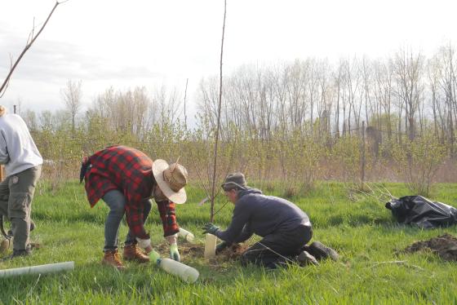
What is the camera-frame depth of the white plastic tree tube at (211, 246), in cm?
425.6
